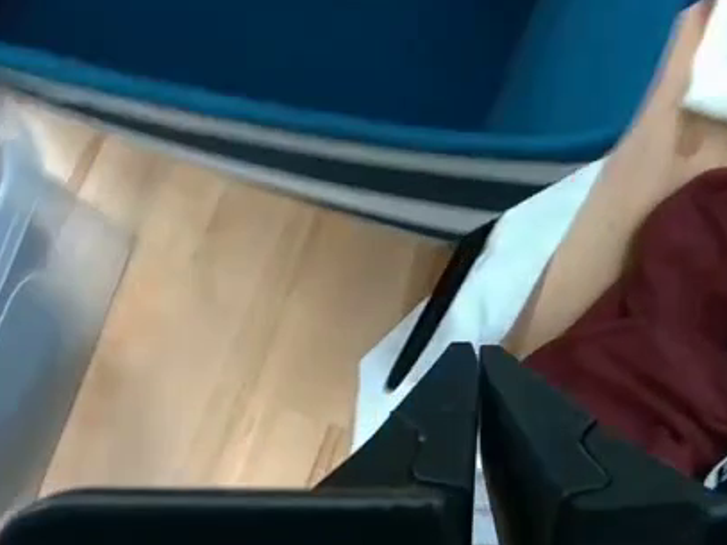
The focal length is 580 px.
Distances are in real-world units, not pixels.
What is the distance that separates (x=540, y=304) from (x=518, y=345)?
0.104 ft

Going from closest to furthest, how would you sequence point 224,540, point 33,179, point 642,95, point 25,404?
point 224,540 < point 642,95 < point 33,179 < point 25,404

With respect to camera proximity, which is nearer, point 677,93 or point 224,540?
point 224,540

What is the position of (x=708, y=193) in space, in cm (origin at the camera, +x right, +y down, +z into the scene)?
(23.6, -5.4, 37.3)

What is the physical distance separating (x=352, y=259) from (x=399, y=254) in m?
0.03

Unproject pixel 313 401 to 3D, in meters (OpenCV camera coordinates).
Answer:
(-0.031, 0.082, 0.375)

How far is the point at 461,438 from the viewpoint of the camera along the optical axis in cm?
6.8

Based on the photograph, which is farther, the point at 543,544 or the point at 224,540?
the point at 543,544

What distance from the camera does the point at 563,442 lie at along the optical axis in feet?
0.22

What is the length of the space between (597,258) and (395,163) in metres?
0.27

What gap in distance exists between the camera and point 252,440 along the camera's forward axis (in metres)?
0.37

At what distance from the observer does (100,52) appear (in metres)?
0.40

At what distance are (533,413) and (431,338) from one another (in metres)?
0.28

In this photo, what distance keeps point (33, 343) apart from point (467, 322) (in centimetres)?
23.7

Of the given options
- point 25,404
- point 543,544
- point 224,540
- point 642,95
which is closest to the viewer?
point 224,540

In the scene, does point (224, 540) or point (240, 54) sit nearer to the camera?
point (224, 540)

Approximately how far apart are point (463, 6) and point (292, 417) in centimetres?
29.8

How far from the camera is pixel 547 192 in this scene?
1.249ft

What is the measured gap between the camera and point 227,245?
39.5cm

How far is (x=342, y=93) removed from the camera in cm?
38.5

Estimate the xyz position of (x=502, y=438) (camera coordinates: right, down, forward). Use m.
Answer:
(0.020, 0.024, 0.082)

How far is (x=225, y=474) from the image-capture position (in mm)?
370

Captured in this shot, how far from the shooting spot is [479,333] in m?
0.37
